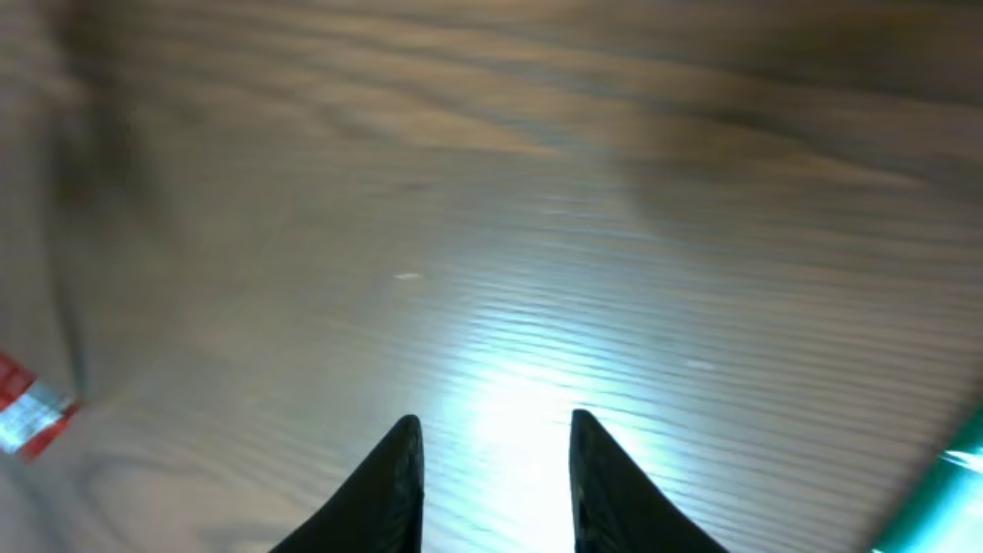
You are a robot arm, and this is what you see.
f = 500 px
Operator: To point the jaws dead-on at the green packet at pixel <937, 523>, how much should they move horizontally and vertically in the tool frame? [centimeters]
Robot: 13.6 centimeters right / 6.0 centimeters down
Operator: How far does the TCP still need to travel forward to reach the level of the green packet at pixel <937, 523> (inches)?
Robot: approx. 1.4 inches
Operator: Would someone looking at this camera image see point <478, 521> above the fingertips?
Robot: no
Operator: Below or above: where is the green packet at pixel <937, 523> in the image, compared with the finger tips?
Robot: below
